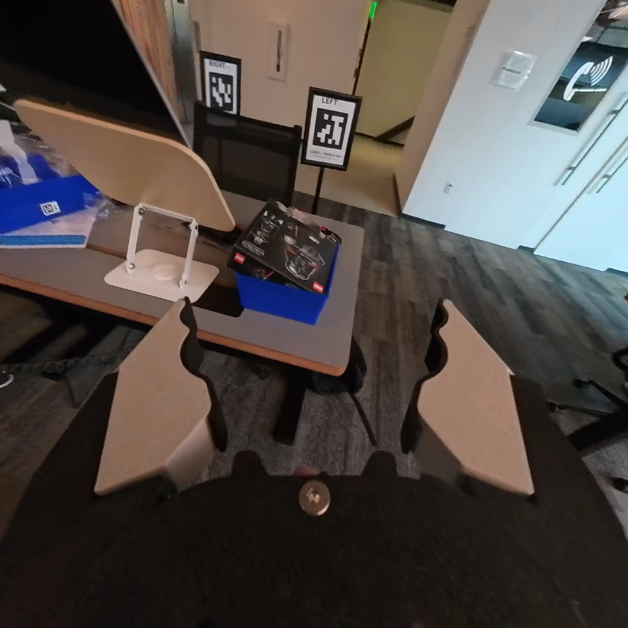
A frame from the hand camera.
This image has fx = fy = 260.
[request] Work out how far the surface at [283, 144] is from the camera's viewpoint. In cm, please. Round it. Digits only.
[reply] 109
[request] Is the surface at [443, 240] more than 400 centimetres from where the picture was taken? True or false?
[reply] False
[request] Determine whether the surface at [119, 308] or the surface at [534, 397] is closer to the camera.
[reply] surface at [534, 397]
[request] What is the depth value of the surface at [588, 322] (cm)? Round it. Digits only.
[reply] 232
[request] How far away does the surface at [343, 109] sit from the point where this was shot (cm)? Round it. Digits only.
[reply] 124
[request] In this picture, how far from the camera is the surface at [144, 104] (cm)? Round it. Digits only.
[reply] 35
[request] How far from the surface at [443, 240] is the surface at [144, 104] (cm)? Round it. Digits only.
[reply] 327
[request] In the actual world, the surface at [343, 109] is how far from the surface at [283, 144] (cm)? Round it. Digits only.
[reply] 41
